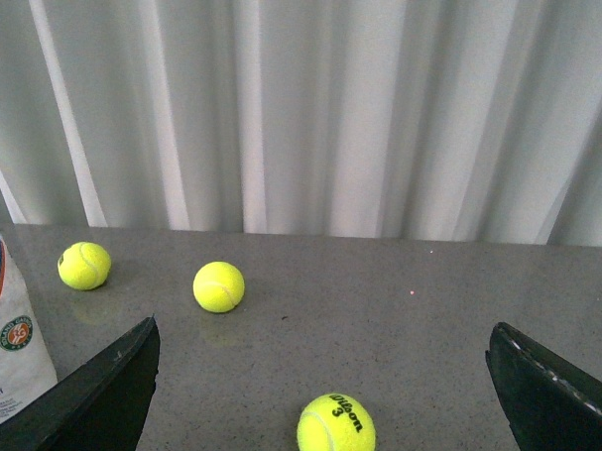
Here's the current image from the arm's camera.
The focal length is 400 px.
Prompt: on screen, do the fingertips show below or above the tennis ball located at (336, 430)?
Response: The fingertips appear above the tennis ball located at (336, 430) in the picture.

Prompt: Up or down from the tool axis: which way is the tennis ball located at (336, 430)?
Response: Shift down.

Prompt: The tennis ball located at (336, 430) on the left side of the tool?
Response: No

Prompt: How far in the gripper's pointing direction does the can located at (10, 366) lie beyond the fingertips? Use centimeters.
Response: Still 14.5 centimeters.

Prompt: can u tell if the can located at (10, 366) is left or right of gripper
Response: It's left for the can located at (10, 366).

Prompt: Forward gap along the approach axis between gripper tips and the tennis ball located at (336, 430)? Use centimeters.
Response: Looks like 12.1 centimeters.

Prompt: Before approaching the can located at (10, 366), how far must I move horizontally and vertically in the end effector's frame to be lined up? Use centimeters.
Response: The gripper should go 22.8 centimeters left and 17.3 centimeters down.

